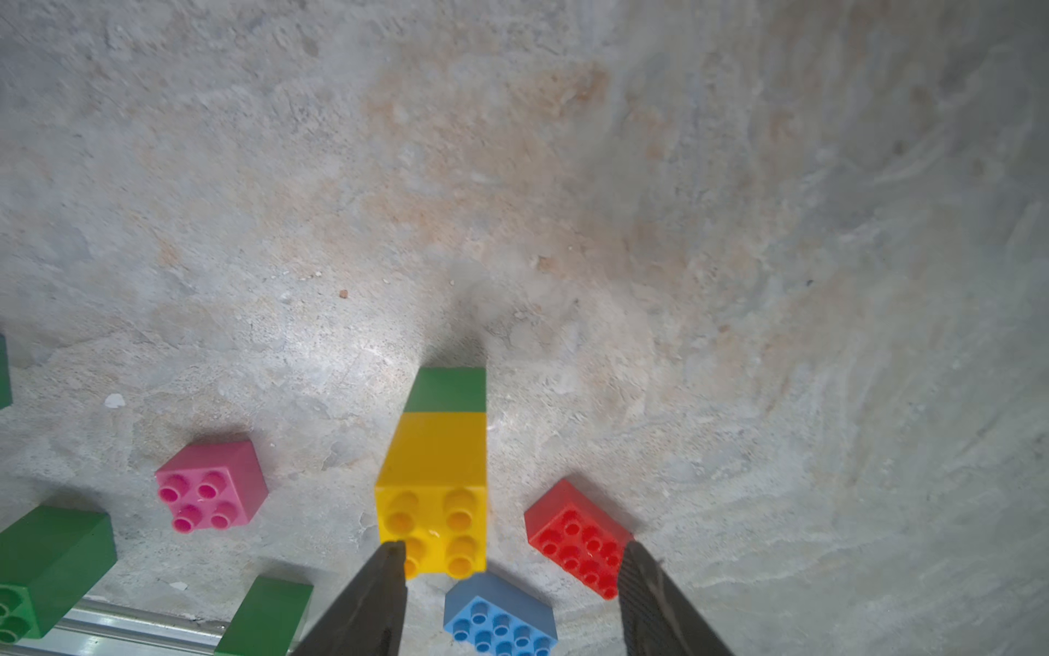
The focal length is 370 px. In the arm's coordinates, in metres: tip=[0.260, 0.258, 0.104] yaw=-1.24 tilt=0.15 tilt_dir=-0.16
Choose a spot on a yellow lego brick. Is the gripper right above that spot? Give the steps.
Yellow lego brick: pixel (431, 488)
Spot straight below the gripper: (499, 391)
Gap right in the picture: about -0.022 m
Gap up in the picture: about 0.010 m, ignoring height (the point only appears below the landing spot because of the viewpoint)
Picture right, in the arm's axes = (cos(yaw), sin(yaw)) = (cos(-1.24), sin(-1.24)) = (0.325, -0.946)
Picture up, in the arm's axes = (-sin(yaw), cos(yaw)) = (0.946, 0.325)
Move = gap right * picture right + gap up * picture up = -0.022 * (0.325, -0.946) + 0.010 * (0.946, 0.325) = (0.002, 0.024) m
Goal = tip + move = (0.260, 0.258) + (0.002, 0.024) = (0.262, 0.282) m
Distance to move = sqrt(0.002^2 + 0.024^2) = 0.024 m
Lined up (within 0.02 m)? 0.024 >= 0.02, so no
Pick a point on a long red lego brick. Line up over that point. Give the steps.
Long red lego brick: pixel (573, 531)
Spot straight below the gripper: (499, 391)
Gap right in the picture: about 0.038 m
Gap up in the picture: about -0.067 m
Picture right, in the arm's axes = (cos(yaw), sin(yaw)) = (cos(-1.24), sin(-1.24)) = (0.325, -0.946)
Picture up, in the arm's axes = (-sin(yaw), cos(yaw)) = (0.946, 0.325)
Move = gap right * picture right + gap up * picture up = 0.038 * (0.325, -0.946) + (-0.067) * (0.946, 0.325) = (-0.051, -0.058) m
Goal = tip + move = (0.260, 0.258) + (-0.051, -0.058) = (0.209, 0.200) m
Distance to move = sqrt((-0.051)^2 + (-0.058)^2) = 0.077 m
Lined up to begin with (within 0.02 m)? 0.077 >= 0.02, so no
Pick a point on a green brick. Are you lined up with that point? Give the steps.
Green brick: pixel (260, 634)
Spot straight below the gripper: (499, 391)
Gap right in the picture: about -0.123 m
Gap up in the picture: about -0.114 m
Picture right, in the arm's axes = (cos(yaw), sin(yaw)) = (cos(-1.24), sin(-1.24)) = (0.325, -0.946)
Picture up, in the arm's axes = (-sin(yaw), cos(yaw)) = (0.946, 0.325)
Move = gap right * picture right + gap up * picture up = -0.123 * (0.325, -0.946) + (-0.114) * (0.946, 0.325) = (-0.148, 0.079) m
Goal = tip + move = (0.260, 0.258) + (-0.148, 0.079) = (0.112, 0.337) m
Distance to move = sqrt((-0.148)^2 + 0.079^2) = 0.168 m
Lined up (within 0.02 m)? 0.168 >= 0.02, so no
